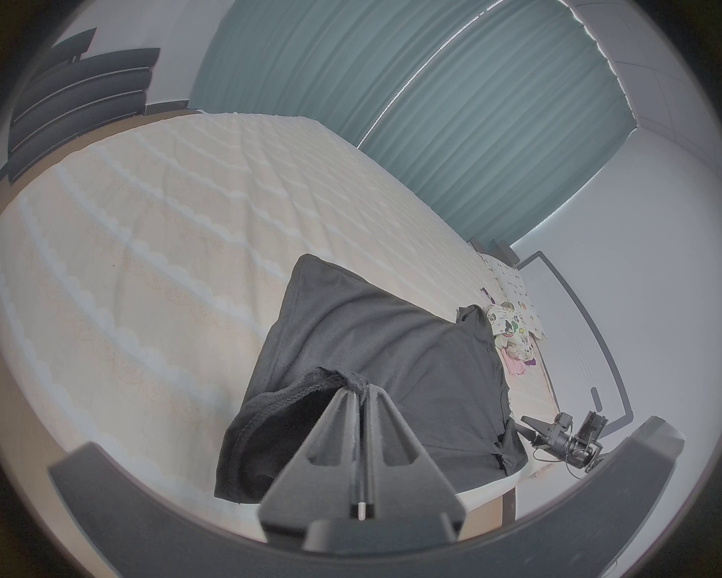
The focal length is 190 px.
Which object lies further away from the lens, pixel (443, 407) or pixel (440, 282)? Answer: Pixel (440, 282)
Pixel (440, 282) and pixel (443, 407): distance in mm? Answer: Approx. 350 millimeters
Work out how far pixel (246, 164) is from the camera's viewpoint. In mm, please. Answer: Approx. 295 millimeters
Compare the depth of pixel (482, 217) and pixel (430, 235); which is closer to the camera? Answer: Pixel (430, 235)
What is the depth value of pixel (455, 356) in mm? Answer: Approx. 343 millimeters
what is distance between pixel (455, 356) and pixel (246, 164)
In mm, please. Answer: Approx. 539 millimeters
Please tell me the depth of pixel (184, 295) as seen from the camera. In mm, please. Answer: Approx. 141 millimeters
